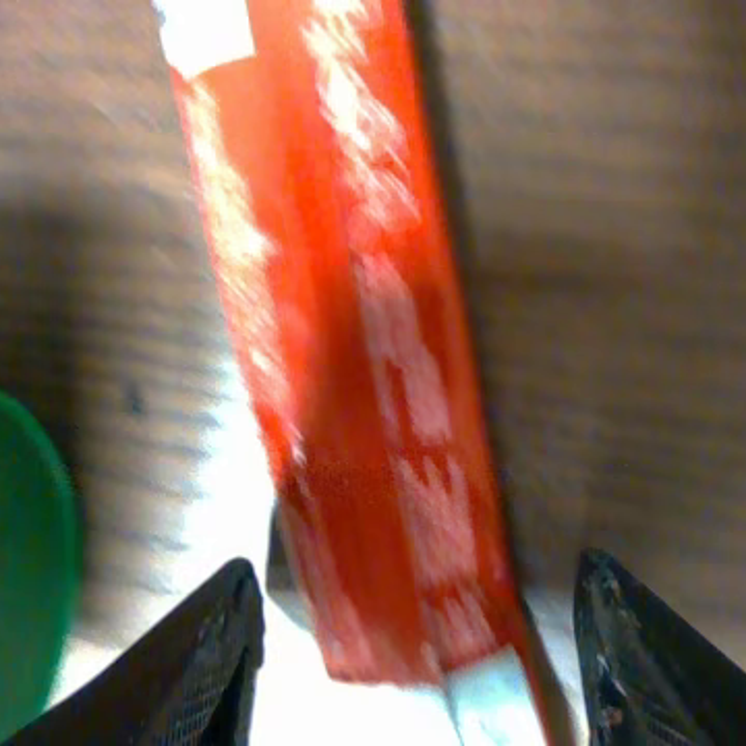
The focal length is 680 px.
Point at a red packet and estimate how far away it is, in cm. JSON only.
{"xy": [297, 75], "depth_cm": 7.6}
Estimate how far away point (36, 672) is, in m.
0.094
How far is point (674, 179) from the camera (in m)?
0.084
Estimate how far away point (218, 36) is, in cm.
7.7
